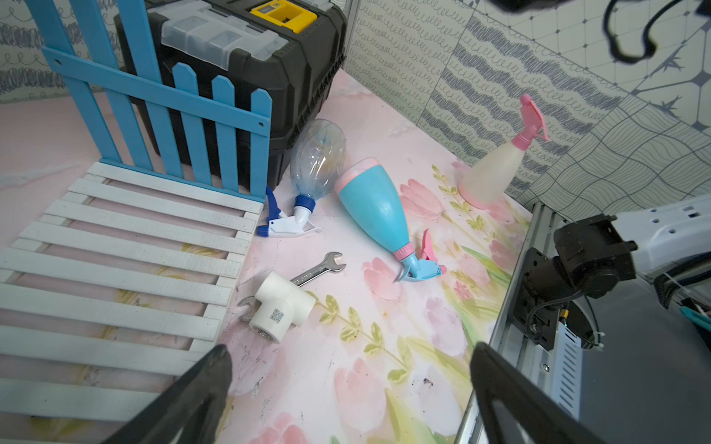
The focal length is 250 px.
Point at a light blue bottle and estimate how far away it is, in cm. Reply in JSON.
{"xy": [374, 208], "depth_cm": 36.6}
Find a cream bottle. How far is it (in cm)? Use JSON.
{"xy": [497, 172], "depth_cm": 50.9}
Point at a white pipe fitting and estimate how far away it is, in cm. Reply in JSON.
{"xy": [282, 304], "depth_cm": 26.8}
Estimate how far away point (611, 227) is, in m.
0.337
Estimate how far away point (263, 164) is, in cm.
32.2
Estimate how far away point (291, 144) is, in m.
0.333
